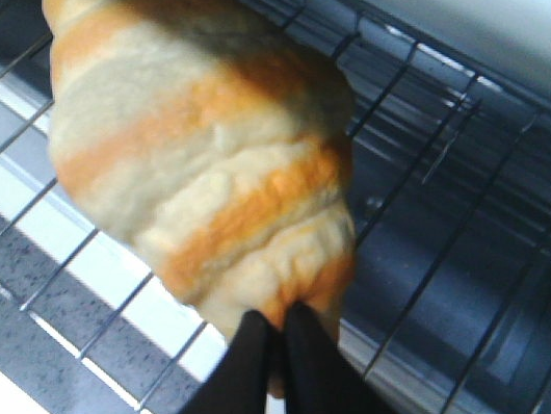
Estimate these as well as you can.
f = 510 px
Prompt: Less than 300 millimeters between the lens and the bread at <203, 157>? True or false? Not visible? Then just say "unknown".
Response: true

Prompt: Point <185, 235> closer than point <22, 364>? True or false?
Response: true

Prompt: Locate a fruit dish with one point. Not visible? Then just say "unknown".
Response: unknown

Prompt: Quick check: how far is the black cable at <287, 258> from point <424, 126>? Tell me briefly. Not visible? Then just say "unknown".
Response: unknown

